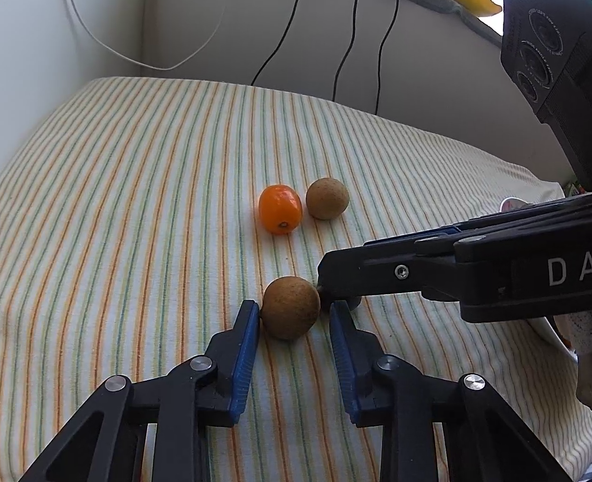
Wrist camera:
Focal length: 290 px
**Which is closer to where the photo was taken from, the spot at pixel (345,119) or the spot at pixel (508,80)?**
the spot at pixel (345,119)

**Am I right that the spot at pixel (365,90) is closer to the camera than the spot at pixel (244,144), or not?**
no

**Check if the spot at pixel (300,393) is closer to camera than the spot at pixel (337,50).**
yes

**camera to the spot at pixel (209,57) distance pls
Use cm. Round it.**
35cm

